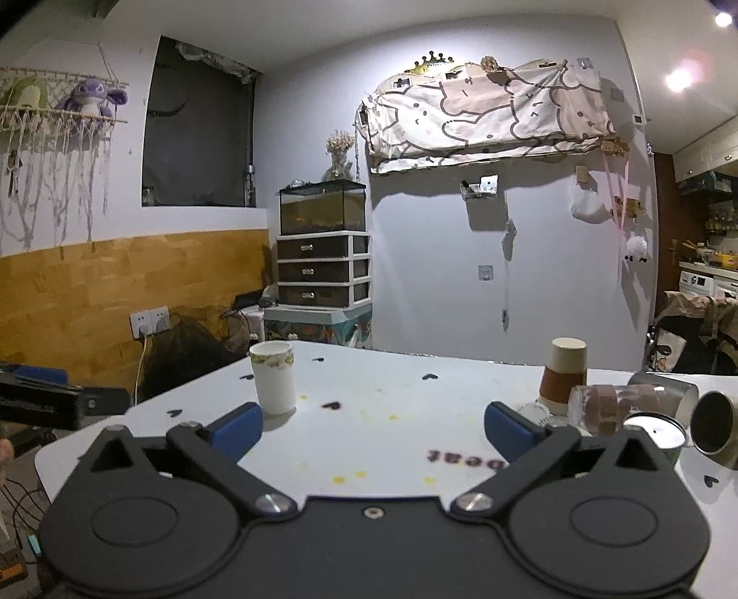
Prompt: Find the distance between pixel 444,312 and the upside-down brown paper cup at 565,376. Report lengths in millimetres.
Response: 886

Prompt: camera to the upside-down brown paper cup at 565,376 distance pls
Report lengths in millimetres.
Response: 421

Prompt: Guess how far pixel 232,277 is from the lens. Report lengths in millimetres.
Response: 1389

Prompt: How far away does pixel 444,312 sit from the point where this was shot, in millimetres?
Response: 1300

